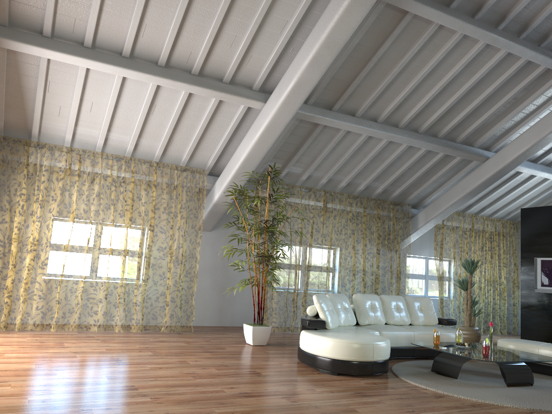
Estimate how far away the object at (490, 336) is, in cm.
537.3
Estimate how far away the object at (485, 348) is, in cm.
490.6
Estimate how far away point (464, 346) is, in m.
5.447
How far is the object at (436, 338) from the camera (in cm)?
551.1
